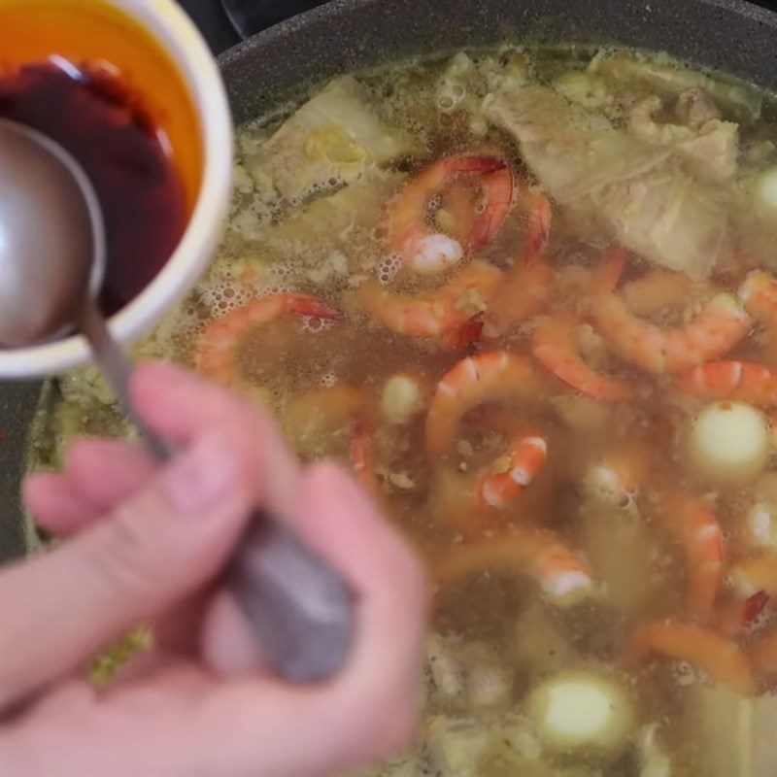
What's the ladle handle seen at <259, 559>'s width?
approx. 1.6 cm
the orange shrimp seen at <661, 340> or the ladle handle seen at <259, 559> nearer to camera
the ladle handle
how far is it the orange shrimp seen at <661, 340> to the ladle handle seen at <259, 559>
approx. 25.6 cm
